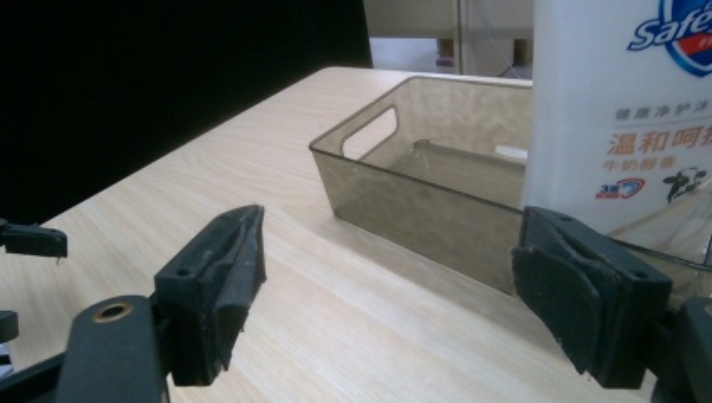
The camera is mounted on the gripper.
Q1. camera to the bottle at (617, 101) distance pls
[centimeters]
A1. Approx. 14 cm

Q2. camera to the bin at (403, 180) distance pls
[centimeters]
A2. Approx. 24 cm

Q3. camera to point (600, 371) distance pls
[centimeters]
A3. Approx. 7 cm

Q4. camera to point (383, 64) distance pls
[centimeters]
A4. Approx. 247 cm

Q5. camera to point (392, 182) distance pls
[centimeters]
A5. Approx. 25 cm

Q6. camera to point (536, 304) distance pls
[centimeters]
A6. Approx. 9 cm

